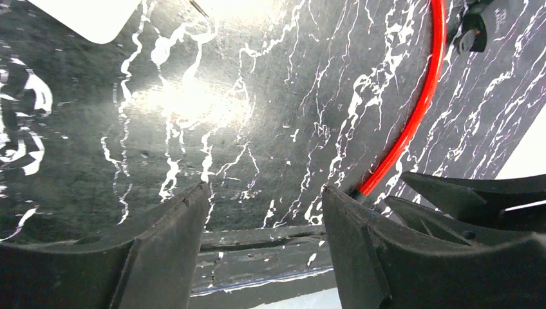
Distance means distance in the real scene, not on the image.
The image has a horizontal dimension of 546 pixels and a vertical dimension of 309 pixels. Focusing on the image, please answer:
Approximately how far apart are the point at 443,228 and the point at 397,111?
6.96 inches

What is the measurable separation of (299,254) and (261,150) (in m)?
0.210

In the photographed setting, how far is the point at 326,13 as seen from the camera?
26.1 centimetres

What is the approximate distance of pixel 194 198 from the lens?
0.125 m

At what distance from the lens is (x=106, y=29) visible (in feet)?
0.578

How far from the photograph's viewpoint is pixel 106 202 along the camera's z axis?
0.251 m

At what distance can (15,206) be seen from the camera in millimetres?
219

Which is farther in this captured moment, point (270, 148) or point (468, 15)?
point (468, 15)

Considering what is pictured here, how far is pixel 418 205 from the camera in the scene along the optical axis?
0.907 feet

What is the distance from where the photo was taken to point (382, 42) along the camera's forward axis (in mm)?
307

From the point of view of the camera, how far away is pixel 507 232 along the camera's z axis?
0.718ft

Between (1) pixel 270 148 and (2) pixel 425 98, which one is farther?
(2) pixel 425 98

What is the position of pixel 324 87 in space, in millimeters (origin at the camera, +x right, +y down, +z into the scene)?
(61, -75, 300)

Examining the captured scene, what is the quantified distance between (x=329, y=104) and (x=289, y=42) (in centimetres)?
8.8

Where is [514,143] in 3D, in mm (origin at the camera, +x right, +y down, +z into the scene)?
(533, -30, 594)

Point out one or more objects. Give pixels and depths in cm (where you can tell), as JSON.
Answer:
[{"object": "black fitting", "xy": [481, 26], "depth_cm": 33.2}, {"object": "red cable", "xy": [412, 122]}]

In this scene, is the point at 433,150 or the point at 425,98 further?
the point at 433,150

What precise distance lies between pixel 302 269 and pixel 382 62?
0.328 meters
